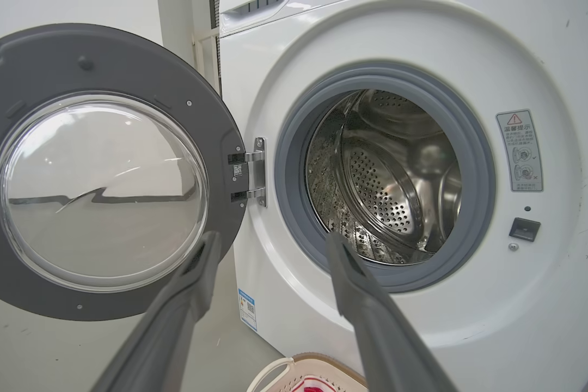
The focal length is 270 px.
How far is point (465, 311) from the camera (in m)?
0.335
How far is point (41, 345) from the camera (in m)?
0.742
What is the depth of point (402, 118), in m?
0.648
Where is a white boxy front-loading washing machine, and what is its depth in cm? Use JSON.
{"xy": [418, 142], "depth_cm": 64.4}
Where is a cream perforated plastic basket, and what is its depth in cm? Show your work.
Location: (312, 373)
Endpoints: (259, 372), (355, 372)
Apparent span = 355 - 259 = 96 px
Physical span: about 17.7 cm
Distance from the camera = focal length * physical span / apparent span = 270 * 17.7 / 96 = 49.8 cm
